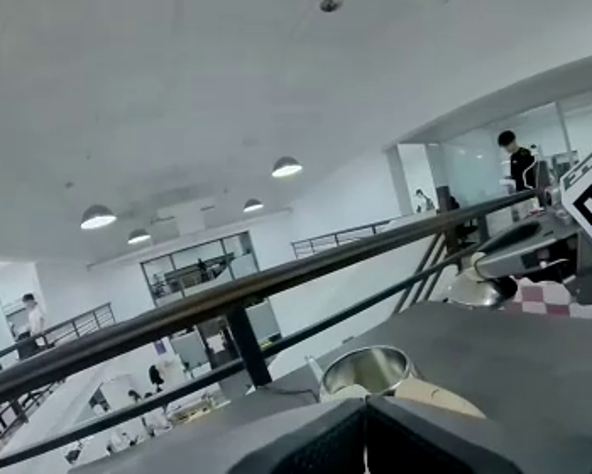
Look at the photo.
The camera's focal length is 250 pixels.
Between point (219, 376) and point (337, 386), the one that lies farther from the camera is point (219, 376).
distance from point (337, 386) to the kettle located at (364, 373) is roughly 4 cm
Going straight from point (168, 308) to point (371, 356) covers 57 cm.
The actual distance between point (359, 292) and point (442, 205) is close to 180 cm.
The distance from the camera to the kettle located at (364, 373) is 27 cm.
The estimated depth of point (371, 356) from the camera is 27 cm.
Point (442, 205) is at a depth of 318 cm.
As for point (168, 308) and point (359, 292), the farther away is point (359, 292).
